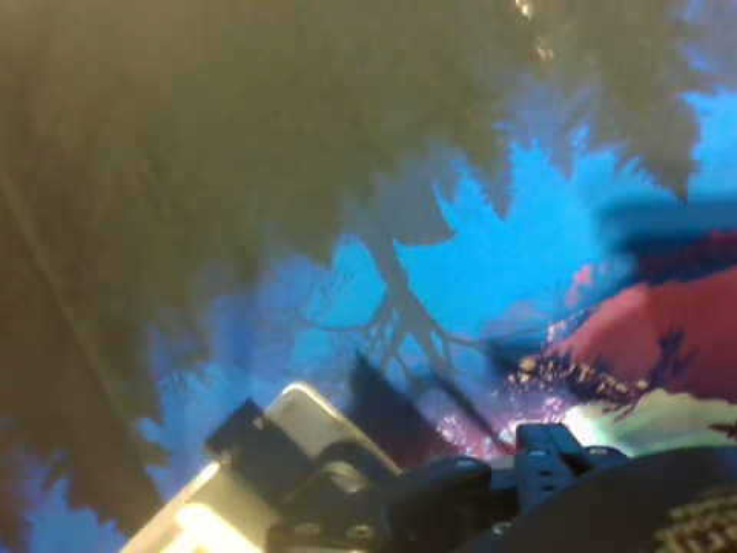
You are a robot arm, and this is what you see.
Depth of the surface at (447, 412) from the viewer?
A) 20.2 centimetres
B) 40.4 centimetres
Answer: B
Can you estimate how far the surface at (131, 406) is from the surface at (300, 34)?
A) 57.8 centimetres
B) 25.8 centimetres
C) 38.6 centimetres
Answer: B
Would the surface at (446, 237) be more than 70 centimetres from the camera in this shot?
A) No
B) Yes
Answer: A
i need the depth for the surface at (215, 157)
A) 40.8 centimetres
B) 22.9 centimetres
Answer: A
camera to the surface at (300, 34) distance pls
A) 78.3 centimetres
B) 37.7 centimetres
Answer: B
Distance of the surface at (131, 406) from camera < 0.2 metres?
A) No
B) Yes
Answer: A
